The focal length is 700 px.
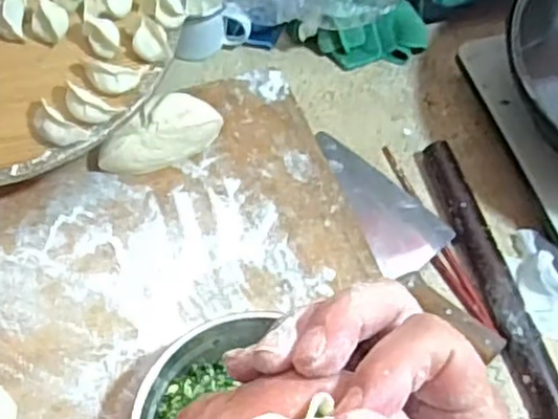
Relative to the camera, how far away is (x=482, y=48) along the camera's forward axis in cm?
82.2

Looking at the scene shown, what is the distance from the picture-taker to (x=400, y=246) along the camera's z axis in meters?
0.760

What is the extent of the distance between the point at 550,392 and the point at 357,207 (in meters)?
0.260

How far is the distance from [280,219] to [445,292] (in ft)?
0.597

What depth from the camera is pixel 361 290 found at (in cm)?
25.7

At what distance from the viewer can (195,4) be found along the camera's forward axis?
0.844m

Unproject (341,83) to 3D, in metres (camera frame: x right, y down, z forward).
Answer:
(0.067, -0.145, 0.871)

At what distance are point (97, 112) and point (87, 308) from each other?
0.186m

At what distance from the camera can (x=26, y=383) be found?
0.606 meters

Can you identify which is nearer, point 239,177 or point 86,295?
point 86,295

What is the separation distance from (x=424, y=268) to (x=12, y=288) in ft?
1.373

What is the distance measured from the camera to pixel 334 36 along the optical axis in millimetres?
863

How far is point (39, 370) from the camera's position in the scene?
615 millimetres

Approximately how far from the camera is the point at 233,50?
87.6cm

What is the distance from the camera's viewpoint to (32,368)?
2.018 ft

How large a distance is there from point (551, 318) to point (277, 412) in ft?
1.876

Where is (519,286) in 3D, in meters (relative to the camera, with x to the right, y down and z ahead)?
(0.237, 0.082, 0.754)

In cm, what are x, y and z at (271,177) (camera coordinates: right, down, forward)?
(-1.2, -3.1, 74.6)

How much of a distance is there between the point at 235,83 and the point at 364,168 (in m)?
0.172
